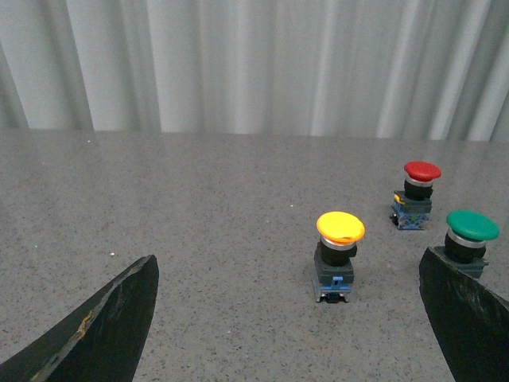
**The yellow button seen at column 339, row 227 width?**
4 cm

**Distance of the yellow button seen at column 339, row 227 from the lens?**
26 cm

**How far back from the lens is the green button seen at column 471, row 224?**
26 cm

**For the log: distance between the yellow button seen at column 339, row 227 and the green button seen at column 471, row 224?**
11 cm

